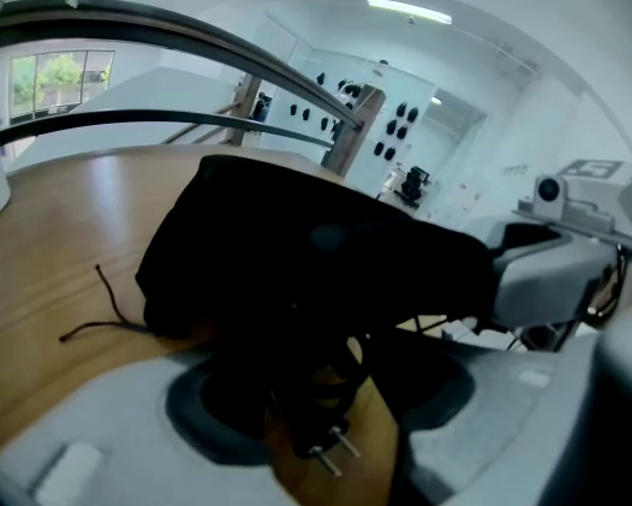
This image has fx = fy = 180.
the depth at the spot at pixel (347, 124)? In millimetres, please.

974 mm

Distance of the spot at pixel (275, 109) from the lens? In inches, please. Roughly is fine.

123 in

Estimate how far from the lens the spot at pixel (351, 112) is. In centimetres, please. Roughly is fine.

89 cm

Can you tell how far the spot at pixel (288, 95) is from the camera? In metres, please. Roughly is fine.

2.88 m

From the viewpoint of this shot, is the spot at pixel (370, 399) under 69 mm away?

no

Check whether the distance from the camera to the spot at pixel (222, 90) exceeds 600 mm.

yes

